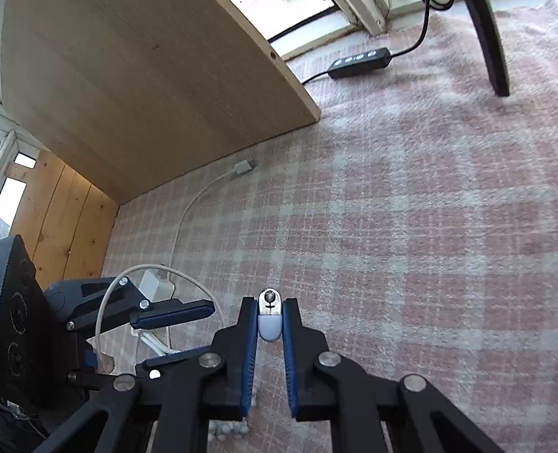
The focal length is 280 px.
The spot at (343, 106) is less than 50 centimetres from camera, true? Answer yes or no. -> yes
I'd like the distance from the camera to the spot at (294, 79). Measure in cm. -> approx. 22.2 centimetres
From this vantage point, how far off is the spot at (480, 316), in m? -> approx. 0.113 metres
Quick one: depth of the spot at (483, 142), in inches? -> approx. 5.5 inches
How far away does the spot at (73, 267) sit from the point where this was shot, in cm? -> approx. 51.7 centimetres
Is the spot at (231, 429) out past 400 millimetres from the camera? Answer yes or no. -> no
